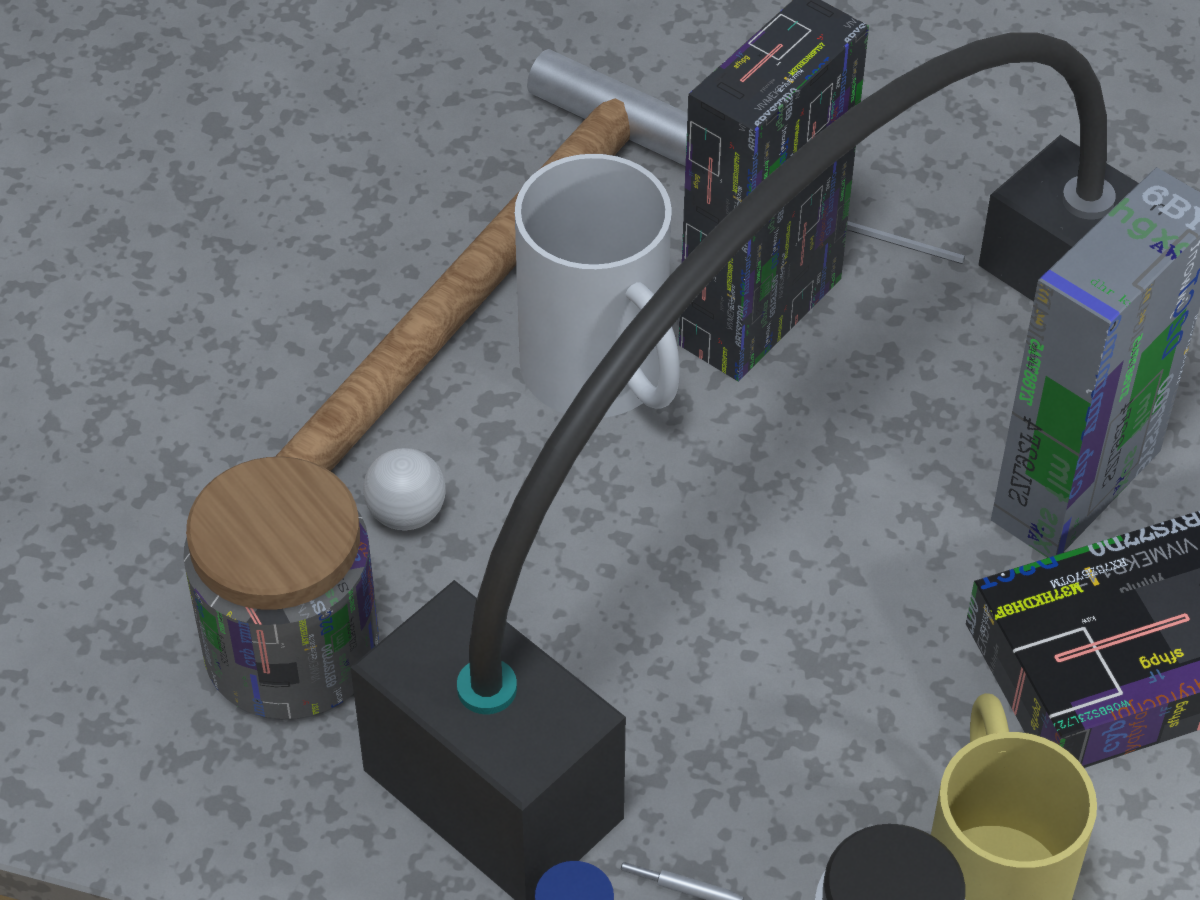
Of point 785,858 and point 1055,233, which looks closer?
point 785,858

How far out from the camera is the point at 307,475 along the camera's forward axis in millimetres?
1208

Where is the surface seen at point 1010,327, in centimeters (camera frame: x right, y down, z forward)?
(21.2, -6.3, 139.7)

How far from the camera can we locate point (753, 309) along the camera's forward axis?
1340 millimetres

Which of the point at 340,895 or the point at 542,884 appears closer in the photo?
the point at 542,884

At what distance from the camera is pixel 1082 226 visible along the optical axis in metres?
1.362

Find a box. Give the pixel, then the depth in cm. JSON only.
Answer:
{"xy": [741, 150], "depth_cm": 124.7}

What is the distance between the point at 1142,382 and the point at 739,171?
0.693 feet

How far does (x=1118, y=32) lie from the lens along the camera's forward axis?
1.532 metres

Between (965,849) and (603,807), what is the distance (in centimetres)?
16.4

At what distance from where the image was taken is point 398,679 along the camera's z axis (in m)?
1.157

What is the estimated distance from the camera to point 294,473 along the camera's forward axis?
1208 millimetres

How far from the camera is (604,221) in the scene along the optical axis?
1350 mm

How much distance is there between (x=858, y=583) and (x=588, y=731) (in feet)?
0.690

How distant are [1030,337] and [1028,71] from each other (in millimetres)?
347

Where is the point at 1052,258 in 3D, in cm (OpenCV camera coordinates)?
(23.0, -9.7, 137.3)

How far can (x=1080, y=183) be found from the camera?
1.364 metres
